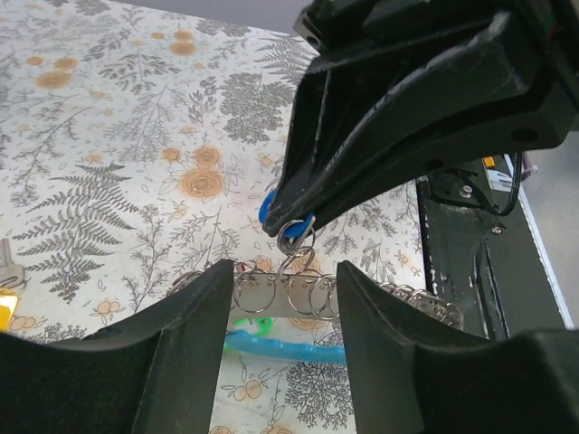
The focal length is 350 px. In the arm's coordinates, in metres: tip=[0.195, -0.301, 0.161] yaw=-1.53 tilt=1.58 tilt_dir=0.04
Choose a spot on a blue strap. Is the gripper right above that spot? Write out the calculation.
Blue strap: at (240, 339)
Where the gripper would land: (263, 373)
Offset right in the image ≈ -0.019 m
Offset up in the image ≈ 0.018 m
Image right, in the arm's axes = (cos(yaw), sin(yaw)) = (cos(-1.53), sin(-1.53)) = (0.041, -0.999)
Image up, in the arm's axes = (-sin(yaw), cos(yaw)) = (0.999, 0.041)
Move = offset right × image right + offset up × image up = -0.019 × (0.041, -0.999) + 0.018 × (0.999, 0.041) = (0.017, 0.020) m
New position = tip + move = (0.195, -0.301) + (0.017, 0.020) = (0.212, -0.281) m
Distance to move = √(0.017² + 0.020²) = 0.026 m
Lined up (within 0.02 m)? 0.026 ≥ 0.02, so no
